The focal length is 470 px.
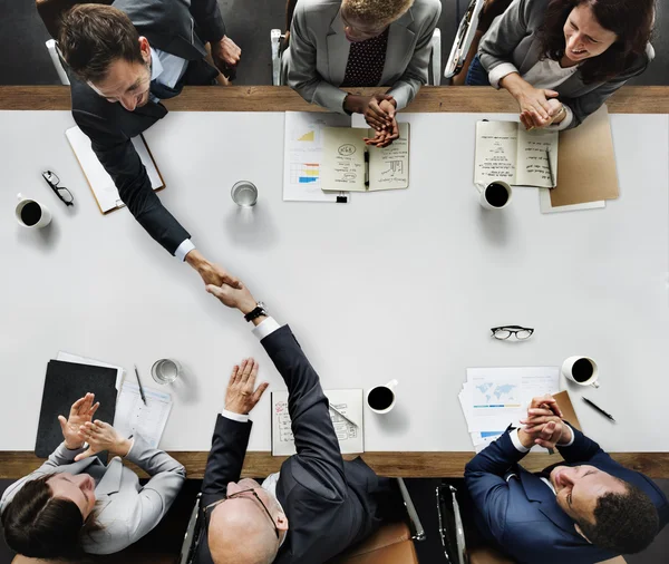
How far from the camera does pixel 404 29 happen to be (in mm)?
1538

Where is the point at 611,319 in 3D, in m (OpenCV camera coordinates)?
(0.95, 0.13, 1.62)

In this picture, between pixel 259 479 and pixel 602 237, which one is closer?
pixel 602 237

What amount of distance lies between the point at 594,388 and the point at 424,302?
634 mm

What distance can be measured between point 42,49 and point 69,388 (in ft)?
6.76

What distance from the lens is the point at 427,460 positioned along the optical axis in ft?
5.11

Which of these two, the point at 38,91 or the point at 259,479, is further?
the point at 259,479

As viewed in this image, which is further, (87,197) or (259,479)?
(259,479)

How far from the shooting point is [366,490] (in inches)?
60.9

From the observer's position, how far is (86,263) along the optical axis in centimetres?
162

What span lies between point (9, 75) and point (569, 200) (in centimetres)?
289

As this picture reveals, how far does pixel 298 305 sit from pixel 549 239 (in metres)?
0.90

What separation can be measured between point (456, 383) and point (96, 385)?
1.20 meters

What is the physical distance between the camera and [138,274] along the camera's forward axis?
1627 mm

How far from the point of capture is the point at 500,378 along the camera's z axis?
5.22ft

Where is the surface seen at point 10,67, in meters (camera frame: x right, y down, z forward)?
(-1.78, -1.18, 2.59)

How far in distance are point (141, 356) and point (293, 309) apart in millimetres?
538

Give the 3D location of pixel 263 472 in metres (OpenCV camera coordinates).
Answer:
(-0.24, 0.63, 1.57)

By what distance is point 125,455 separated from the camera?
1.51 m

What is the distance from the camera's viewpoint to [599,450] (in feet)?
5.00

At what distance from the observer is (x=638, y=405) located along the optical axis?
1576 mm
